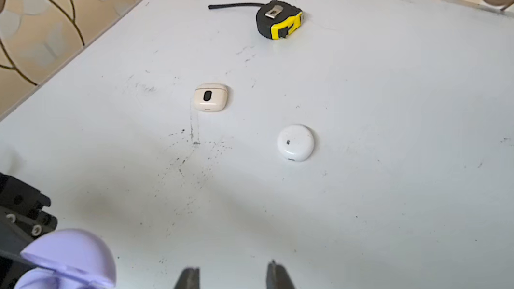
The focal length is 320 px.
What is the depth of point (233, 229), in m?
0.399
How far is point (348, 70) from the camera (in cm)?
51.2
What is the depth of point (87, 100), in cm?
58.0
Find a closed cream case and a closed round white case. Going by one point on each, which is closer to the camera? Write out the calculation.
Closed cream case: pixel (209, 95), depth ≈ 50.8 cm
Closed round white case: pixel (295, 143), depth ≈ 43.6 cm
Compare the depths: 43.6 < 50.8
Closer to the camera: closed round white case
